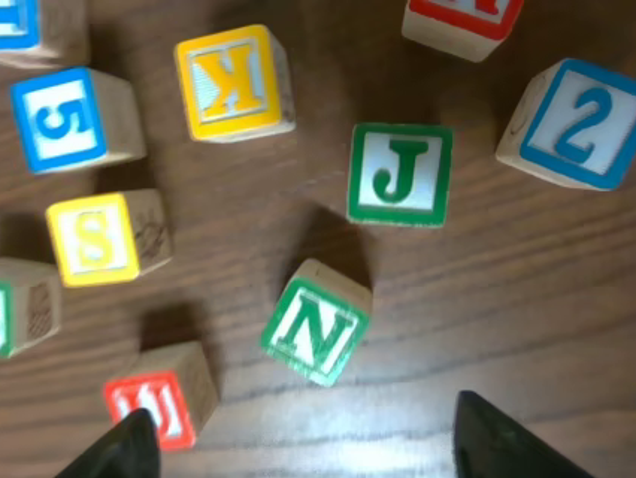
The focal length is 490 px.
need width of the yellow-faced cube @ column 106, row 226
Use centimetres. About 4.1 centimetres, judging by the image.
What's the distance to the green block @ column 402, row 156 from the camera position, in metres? Roughly 0.146 metres.
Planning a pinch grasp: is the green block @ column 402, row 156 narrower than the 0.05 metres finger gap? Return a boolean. True
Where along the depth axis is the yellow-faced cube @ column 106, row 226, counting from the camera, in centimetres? The depth is 16.7 centimetres.
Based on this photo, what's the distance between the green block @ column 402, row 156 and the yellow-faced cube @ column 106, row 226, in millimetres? They're about 101 millimetres apart.
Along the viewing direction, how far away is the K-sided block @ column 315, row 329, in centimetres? Roughly 16.2 centimetres.
